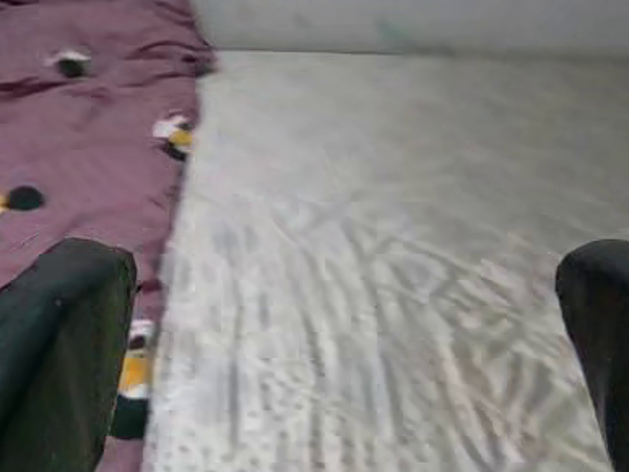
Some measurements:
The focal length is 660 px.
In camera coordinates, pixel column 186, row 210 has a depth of 82cm.
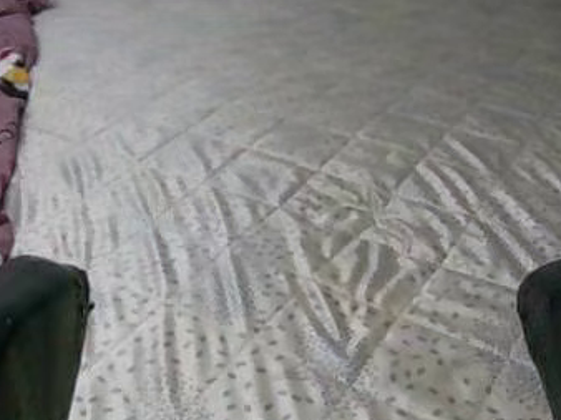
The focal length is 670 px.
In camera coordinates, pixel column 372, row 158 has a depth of 82cm.
